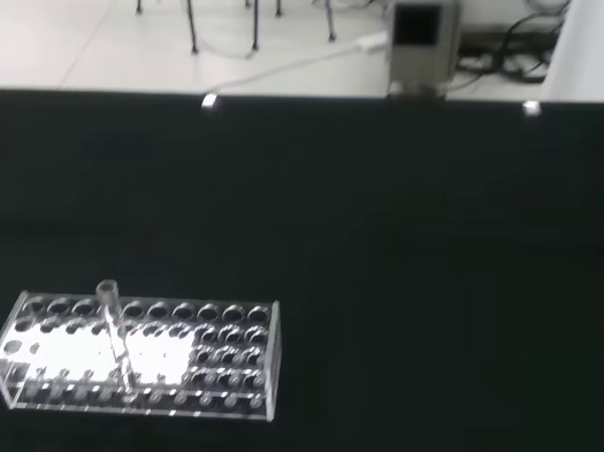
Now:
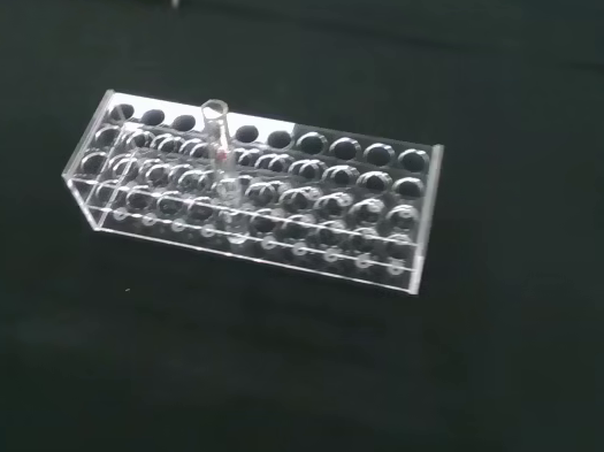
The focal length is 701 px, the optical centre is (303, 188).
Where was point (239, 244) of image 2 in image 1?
[131, 401]
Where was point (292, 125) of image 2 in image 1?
[169, 301]
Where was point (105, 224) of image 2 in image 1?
[19, 400]
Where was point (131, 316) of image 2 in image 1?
out of view
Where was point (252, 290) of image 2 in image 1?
[143, 435]
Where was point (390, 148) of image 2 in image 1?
[242, 309]
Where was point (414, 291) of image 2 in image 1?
[271, 417]
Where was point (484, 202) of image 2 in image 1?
[320, 346]
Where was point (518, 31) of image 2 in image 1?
[336, 223]
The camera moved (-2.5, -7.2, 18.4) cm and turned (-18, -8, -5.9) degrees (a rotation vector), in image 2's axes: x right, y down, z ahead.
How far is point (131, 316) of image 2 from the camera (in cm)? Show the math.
In image 1: out of view, so can't triangulate
Estimated depth ≈ 49.7 cm
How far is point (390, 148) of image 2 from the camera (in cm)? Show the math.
In image 1: (242, 309)
Lens distortion: small
Without the rotation = (242, 309) rotated by (18, 8, 5.9) degrees = (340, 85)
Parallax in y = 85 − 148 = -63 px
Pixels from centre = 85 − 188 = -103 px
Depth = (focal length × move down − pixels from centre × move ahead) ÷ parallax = (701 × (-7.2) − (-103) × 18.4) ÷ (-63) = (-5047.2 − (-1895.2)) ÷ (-63) = -3152 ÷ (-63) = 50.0 cm
